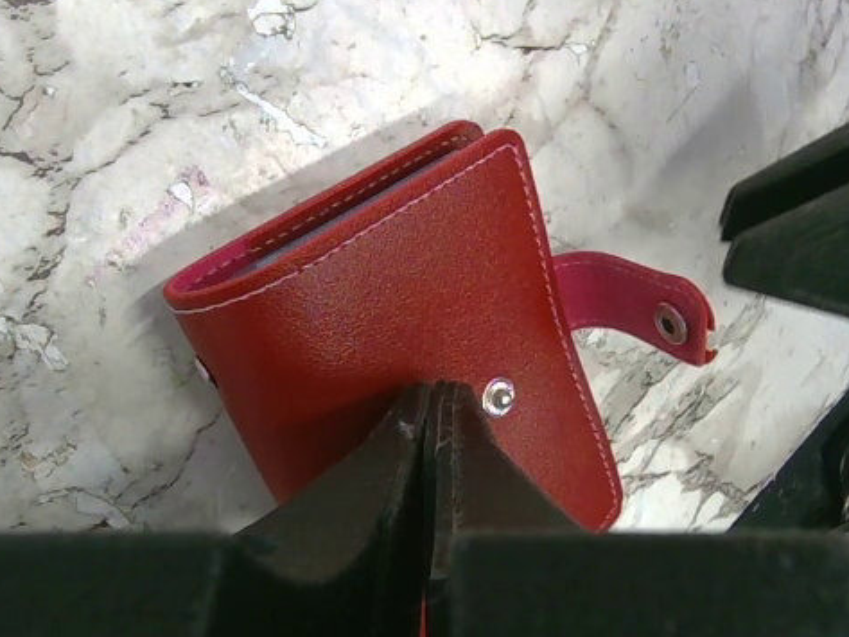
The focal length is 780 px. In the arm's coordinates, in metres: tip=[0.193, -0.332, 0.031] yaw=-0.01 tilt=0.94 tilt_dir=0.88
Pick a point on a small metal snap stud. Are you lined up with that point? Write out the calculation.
Small metal snap stud: pixel (668, 320)
Spot straight below the gripper: (370, 374)
Error right in the picture: about 0.051 m
Error up in the picture: about 0.011 m
Picture right, in the arm's axes = (cos(yaw), sin(yaw)) = (cos(-0.01), sin(-0.01)) = (1.000, -0.010)
Picture up, in the arm's axes = (-sin(yaw), cos(yaw)) = (0.010, 1.000)
Move = error right * picture right + error up * picture up = 0.051 * (1.000, -0.010) + 0.011 * (0.010, 1.000) = (0.051, 0.010) m
New position = tip + move = (0.193, -0.332) + (0.051, 0.010) = (0.244, -0.322) m
Distance to move = sqrt(0.051^2 + 0.010^2) = 0.052 m
Lined up (within 0.02 m)? 0.052 >= 0.02, so no
